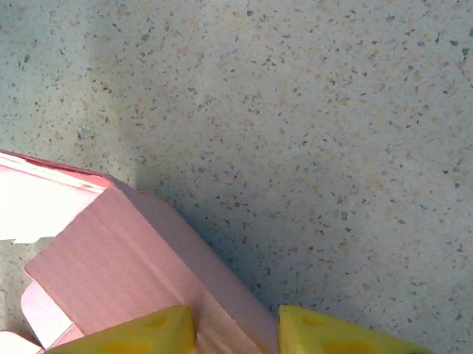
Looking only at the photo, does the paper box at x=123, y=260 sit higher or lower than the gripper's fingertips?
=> higher
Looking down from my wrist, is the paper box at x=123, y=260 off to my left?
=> yes
